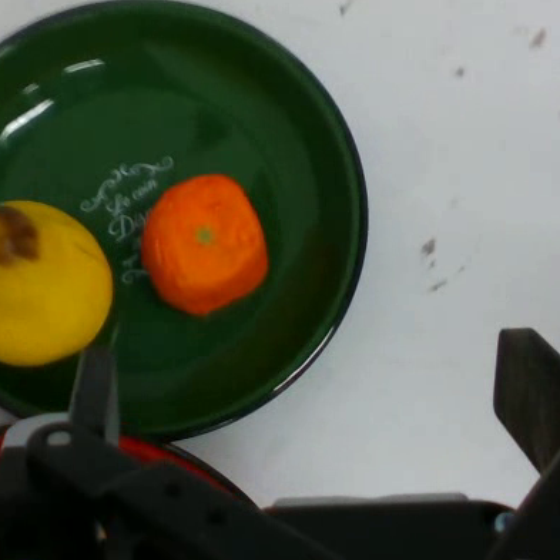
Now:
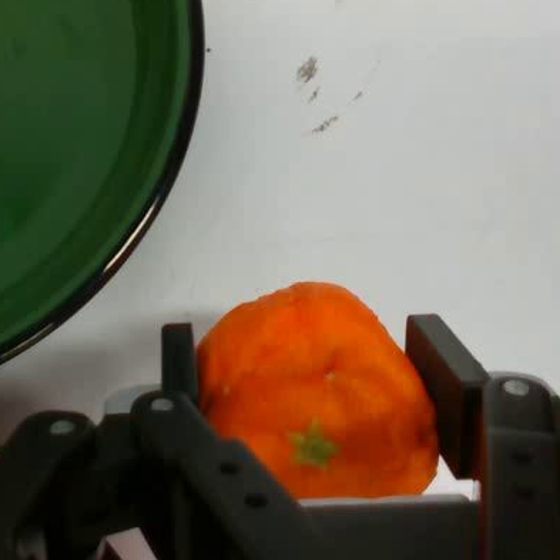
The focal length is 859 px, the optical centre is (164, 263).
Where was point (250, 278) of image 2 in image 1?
[379, 385]
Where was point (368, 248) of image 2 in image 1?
[460, 373]
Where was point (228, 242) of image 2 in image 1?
[367, 359]
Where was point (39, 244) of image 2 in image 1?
[243, 347]
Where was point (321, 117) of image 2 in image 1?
[435, 281]
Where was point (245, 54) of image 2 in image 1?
[388, 232]
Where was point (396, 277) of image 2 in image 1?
[477, 395]
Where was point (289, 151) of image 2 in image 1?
[412, 302]
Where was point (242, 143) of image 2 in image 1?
[381, 292]
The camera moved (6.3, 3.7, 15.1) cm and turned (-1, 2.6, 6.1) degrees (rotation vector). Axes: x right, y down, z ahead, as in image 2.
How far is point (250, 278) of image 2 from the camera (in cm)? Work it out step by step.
Match in image 1: (379, 385)
Lens distortion: small
Corrected for the turn = (379, 385) rotated by (1, -2.6, -6.1) degrees = (348, 347)
Shift in x = 348 - 250 = 98 px
Pixels from centre = 348 - 164 = 184 px
Depth = (focal length × move right - pixels from centre × move ahead) / shift = (859 × 6.3 - 184 × 15.1) / 98 = (5411.7 - 2778.4) / 98 = 2633.3 / 98 = 26.9 cm
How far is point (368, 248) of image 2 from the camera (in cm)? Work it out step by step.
Match in image 1: (460, 373)
Lens distortion: small
Corrected for the turn = (460, 373) rotated by (1, -2.6, -6.1) degrees = (426, 327)
Shift in y = 327 - 248 = 79 px
Pixels from centre = 327 - 263 = 64 px
Depth = (focal length × move down - pixels from centre × move ahead) / shift = (859 × 3.7 - 64 × 15.1) / 79 = (3178.3 - 966.4) / 79 = 2211.9 / 79 = 28.0 cm
